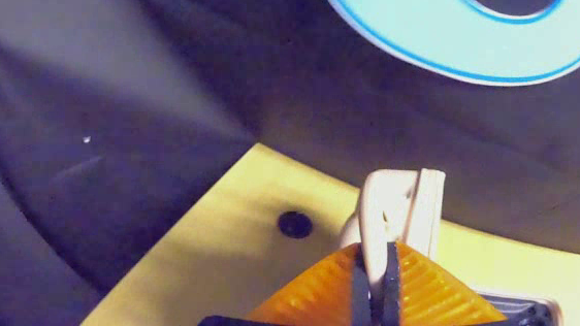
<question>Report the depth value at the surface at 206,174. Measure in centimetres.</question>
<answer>around 61.3 cm</answer>
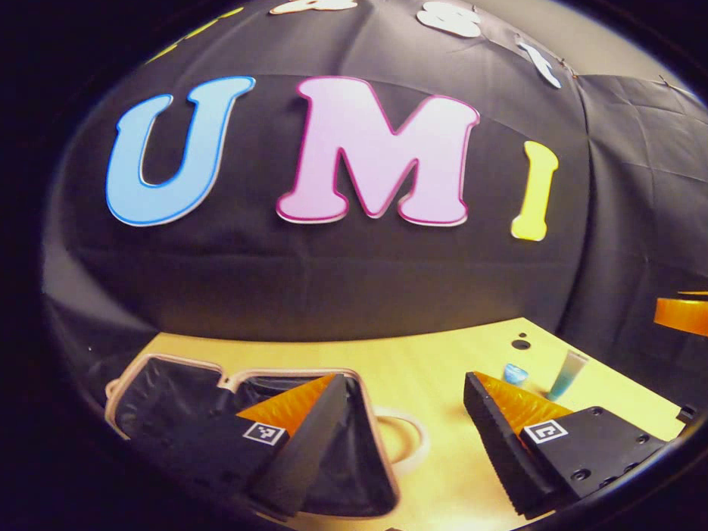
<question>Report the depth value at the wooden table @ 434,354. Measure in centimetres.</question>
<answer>around 50.9 cm</answer>
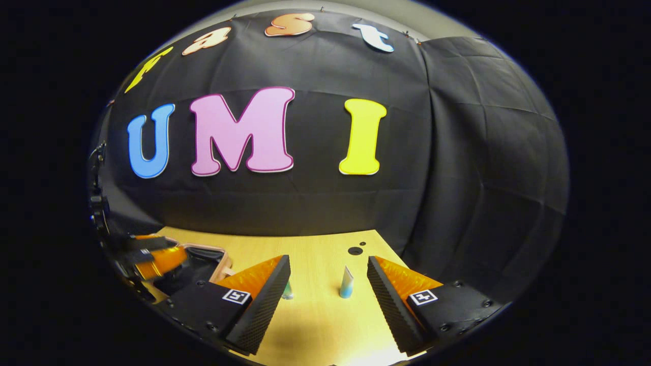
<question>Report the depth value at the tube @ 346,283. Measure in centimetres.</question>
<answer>around 31.6 cm</answer>
